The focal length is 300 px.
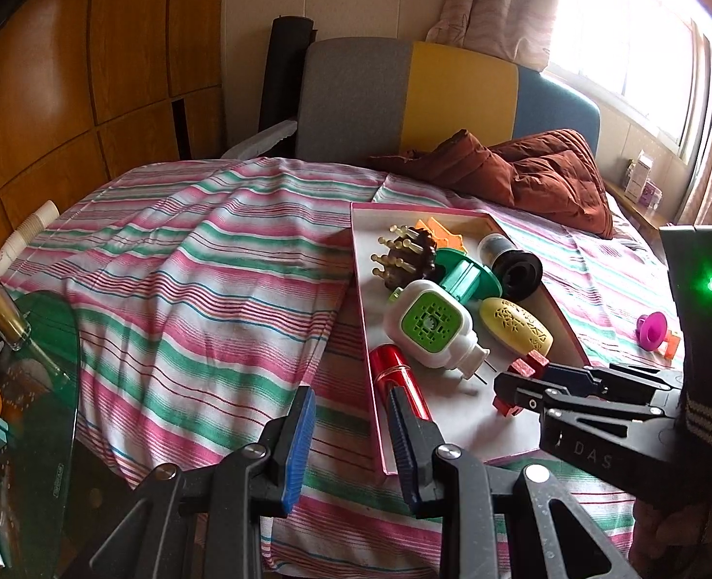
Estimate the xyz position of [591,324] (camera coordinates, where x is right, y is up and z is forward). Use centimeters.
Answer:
(28.2, -3.4, 27.6)

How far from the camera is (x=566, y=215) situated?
453 mm

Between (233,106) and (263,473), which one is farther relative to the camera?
(233,106)

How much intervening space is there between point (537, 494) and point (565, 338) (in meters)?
0.227

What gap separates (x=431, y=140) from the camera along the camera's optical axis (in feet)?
2.987

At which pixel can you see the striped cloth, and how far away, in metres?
(187, 291), 0.257 metres

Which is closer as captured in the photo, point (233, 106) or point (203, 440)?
point (203, 440)

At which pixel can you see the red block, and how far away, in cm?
(527, 366), 16.2 cm

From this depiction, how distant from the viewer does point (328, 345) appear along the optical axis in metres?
0.227

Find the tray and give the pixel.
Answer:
[363, 291]

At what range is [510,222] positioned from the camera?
0.427 meters

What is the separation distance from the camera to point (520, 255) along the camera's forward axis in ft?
0.828

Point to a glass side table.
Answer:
(26, 388)

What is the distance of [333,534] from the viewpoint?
130 millimetres

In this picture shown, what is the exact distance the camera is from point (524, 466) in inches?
6.13

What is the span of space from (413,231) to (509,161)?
55.6 cm

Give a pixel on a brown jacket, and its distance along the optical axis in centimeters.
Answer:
(527, 179), 45.5 centimeters

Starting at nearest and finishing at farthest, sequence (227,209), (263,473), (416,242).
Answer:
(263,473) → (416,242) → (227,209)

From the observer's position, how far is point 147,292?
26.1 cm

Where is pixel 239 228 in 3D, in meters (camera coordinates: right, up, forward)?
(-0.149, 0.080, 0.359)

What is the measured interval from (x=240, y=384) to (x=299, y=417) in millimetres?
125

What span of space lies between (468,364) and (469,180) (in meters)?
0.366

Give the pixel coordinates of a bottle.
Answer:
(2, 315)
